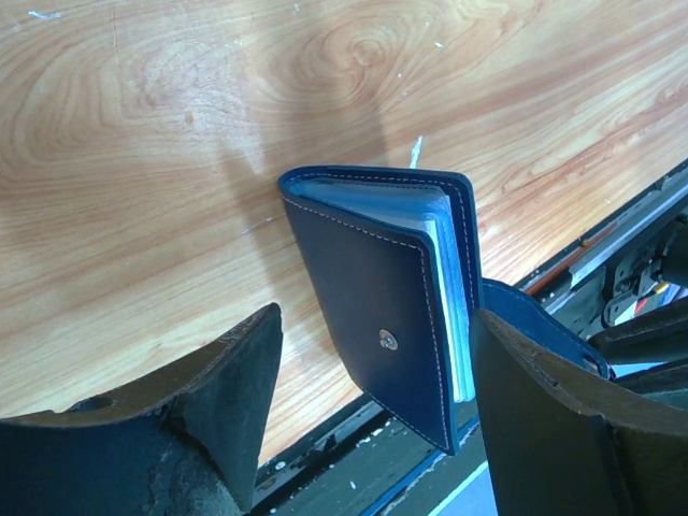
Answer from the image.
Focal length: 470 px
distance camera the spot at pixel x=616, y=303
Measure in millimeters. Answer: Around 404 millimeters
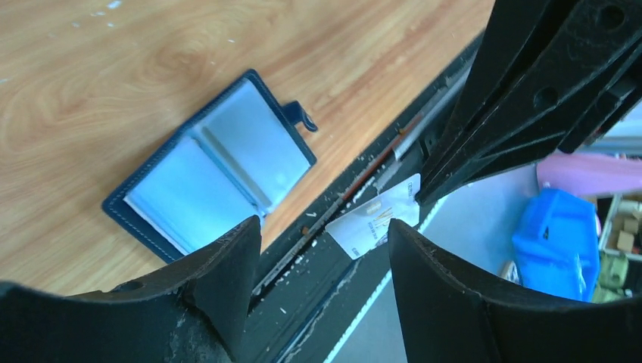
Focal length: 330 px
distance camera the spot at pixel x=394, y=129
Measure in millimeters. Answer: Around 404 millimeters
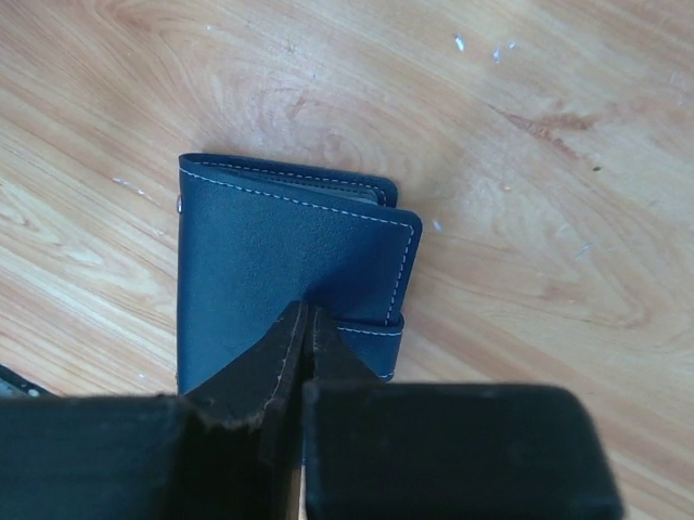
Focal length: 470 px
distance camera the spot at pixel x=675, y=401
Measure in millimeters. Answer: Around 161 millimeters
